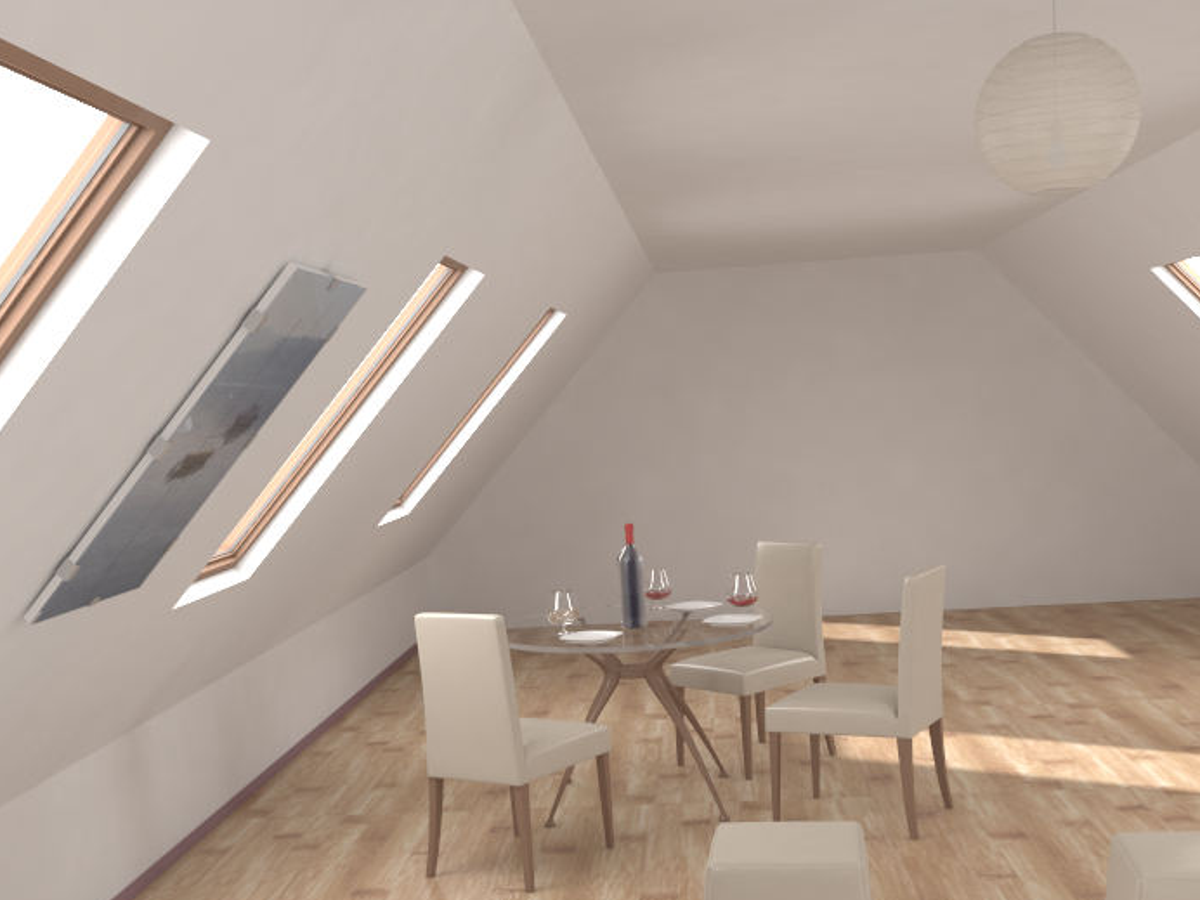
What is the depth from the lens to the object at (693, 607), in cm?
679.6
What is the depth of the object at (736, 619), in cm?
632.9
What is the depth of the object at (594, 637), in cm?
613.1
